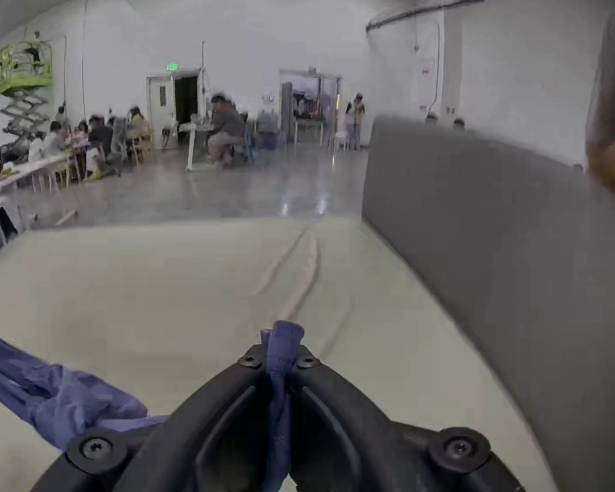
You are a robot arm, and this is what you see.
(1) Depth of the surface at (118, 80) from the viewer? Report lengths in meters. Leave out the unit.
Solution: 4.19
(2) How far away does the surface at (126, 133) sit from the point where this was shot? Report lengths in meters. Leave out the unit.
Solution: 3.36
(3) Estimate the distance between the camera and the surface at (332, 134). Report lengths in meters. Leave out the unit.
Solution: 6.64
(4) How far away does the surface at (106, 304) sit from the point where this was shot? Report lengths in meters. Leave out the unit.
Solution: 0.56
